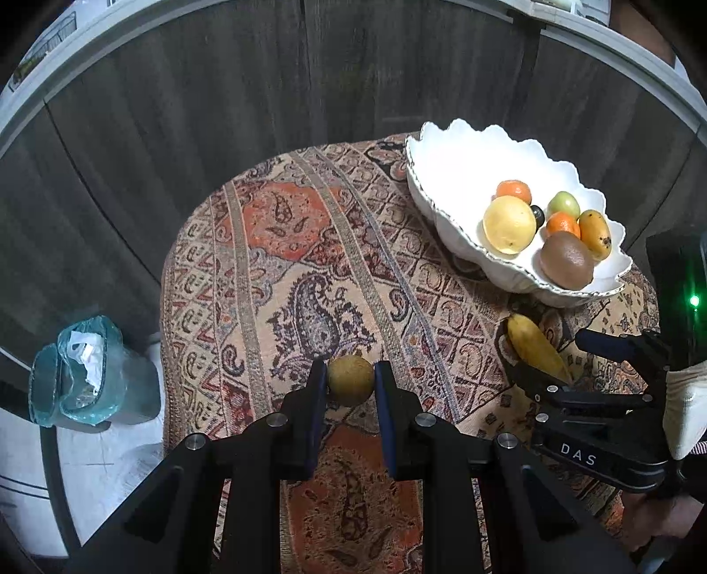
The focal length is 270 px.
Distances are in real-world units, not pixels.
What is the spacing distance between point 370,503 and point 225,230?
287 mm

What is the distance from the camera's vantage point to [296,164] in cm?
33.6

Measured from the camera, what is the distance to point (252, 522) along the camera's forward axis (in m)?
0.04

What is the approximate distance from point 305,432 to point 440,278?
0.20m

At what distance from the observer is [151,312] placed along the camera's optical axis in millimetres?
564

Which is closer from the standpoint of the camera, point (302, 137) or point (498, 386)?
point (498, 386)

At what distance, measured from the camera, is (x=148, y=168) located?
0.995 ft

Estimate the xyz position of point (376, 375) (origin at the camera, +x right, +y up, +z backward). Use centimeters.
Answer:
(1.1, -3.3, -11.5)

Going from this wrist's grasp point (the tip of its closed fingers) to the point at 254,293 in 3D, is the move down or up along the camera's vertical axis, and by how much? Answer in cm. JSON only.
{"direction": "up", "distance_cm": 4.0}

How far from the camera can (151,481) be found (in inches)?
1.68

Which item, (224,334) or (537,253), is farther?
(537,253)

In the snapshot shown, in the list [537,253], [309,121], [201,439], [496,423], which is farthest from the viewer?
[309,121]

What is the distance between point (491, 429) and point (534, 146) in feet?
1.22

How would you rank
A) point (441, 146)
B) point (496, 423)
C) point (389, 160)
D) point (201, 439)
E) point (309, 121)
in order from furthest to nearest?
point (309, 121) > point (389, 160) > point (441, 146) > point (496, 423) > point (201, 439)

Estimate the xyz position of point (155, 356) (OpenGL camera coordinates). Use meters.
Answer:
(-0.609, -0.176, -0.678)

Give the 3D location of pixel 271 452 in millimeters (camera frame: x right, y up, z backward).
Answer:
(-21, -41, -62)

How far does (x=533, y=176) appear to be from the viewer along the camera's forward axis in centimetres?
28.9

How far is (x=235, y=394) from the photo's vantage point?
17.9 cm

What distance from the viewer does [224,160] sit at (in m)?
0.36

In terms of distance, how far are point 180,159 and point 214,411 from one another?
37.7 cm

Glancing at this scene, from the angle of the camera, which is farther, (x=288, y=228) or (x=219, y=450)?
(x=288, y=228)

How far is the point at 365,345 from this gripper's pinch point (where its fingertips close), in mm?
72

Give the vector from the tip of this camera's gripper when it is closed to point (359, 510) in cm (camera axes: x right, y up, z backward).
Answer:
(0.6, -10.4, -0.9)

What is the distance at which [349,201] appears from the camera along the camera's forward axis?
0.949 feet

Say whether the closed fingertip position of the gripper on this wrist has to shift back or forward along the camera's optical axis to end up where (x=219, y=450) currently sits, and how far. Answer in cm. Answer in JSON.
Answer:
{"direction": "back", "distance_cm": 6.6}

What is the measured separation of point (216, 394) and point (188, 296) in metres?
0.10

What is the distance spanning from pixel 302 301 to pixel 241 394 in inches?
3.55
